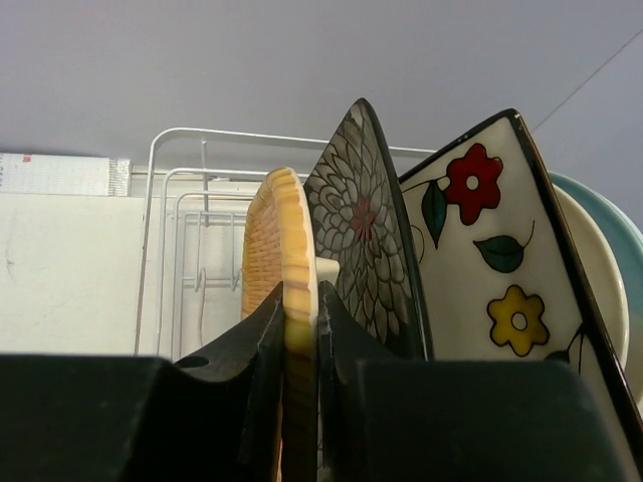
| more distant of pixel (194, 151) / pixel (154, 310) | pixel (194, 151) |
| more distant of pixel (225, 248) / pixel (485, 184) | pixel (225, 248) |
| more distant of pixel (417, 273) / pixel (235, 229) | pixel (235, 229) |
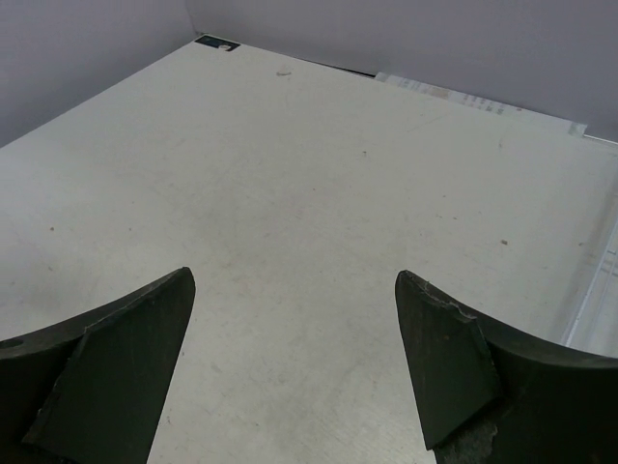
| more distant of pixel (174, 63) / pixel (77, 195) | pixel (174, 63) |
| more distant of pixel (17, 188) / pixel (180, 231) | pixel (17, 188) |
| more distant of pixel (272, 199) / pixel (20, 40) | pixel (20, 40) |
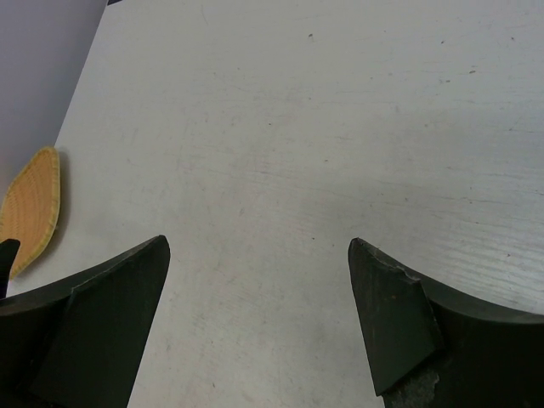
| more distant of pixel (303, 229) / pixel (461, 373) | pixel (303, 229) |
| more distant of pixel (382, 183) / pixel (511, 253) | pixel (382, 183) |
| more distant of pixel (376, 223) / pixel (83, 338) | pixel (376, 223) |
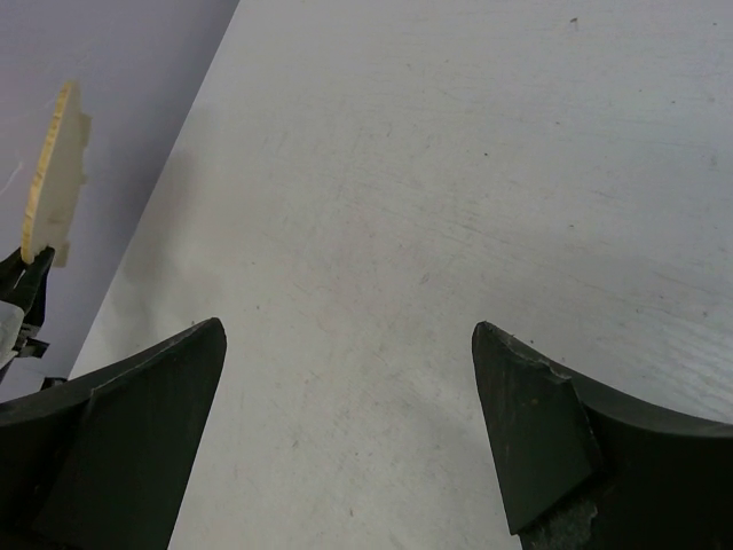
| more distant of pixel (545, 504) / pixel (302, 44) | pixel (302, 44) |
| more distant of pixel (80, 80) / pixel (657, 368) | pixel (80, 80) |
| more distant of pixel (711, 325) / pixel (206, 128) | pixel (206, 128) |
